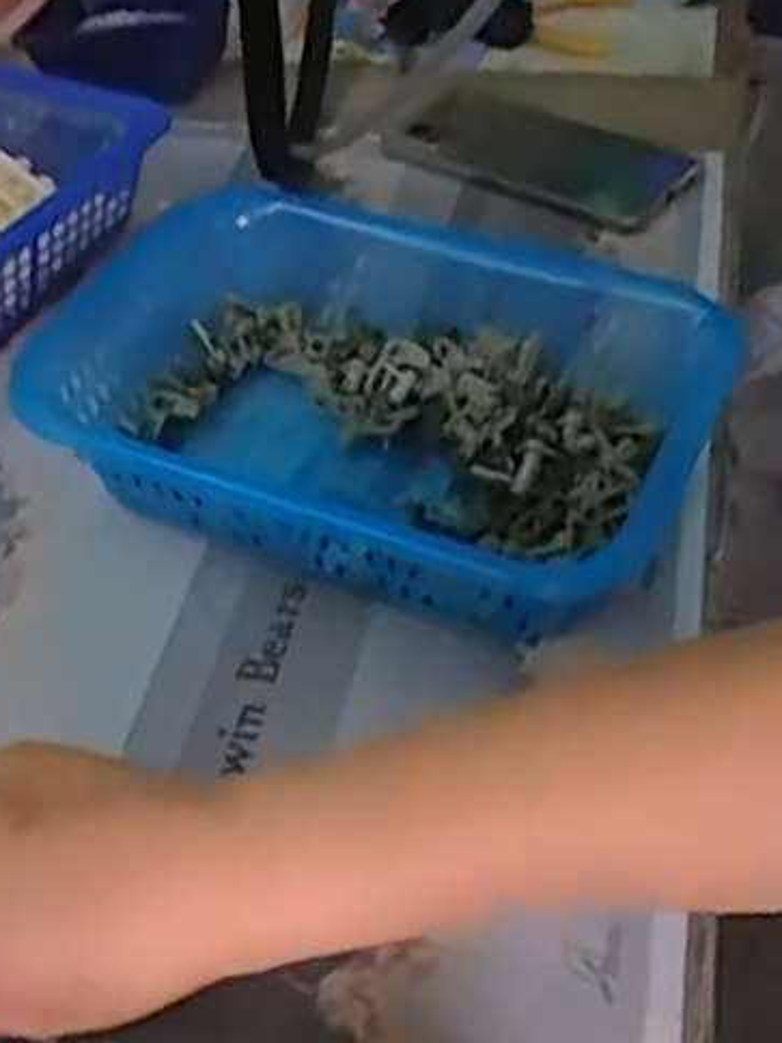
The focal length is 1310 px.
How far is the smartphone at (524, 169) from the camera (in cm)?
72.6
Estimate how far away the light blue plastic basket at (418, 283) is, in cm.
53.1
